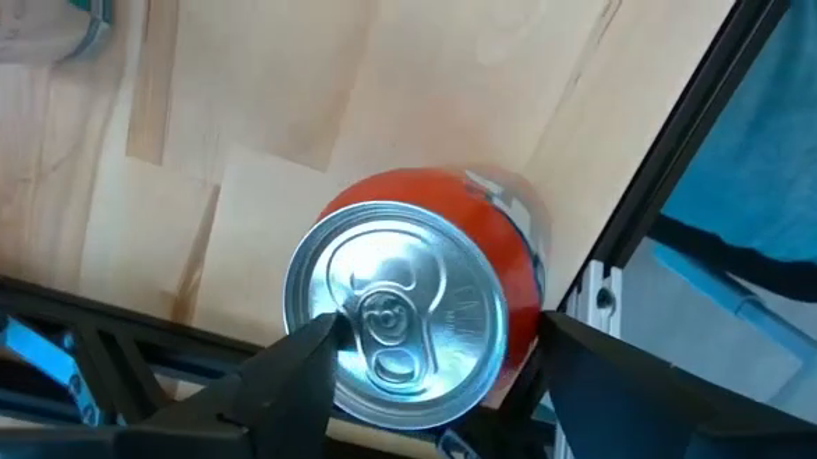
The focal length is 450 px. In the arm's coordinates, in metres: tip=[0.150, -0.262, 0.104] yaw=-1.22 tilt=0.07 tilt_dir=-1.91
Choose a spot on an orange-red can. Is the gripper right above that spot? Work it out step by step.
Orange-red can: at (413, 321)
Spot straight below the gripper: (443, 334)
Gap right in the image ≈ -0.008 m
Gap up in the image ≈ 0.007 m
Image right, in the arm's axes = (cos(yaw), sin(yaw)) = (cos(-1.22), sin(-1.22)) = (0.344, -0.939)
Image up, in the arm's axes = (-sin(yaw), cos(yaw)) = (0.939, 0.344)
Move = gap right × image right + gap up × image up = -0.008 × (0.344, -0.939) + 0.007 × (0.939, 0.344) = (0.004, 0.010) m
Goal = tip + move = (0.150, -0.262) + (0.004, 0.010) = (0.154, -0.252) m
Distance to move = √(0.004² + 0.010²) = 0.011 m
Lined up (within 0.02 m)? 0.011 < 0.02, so yes
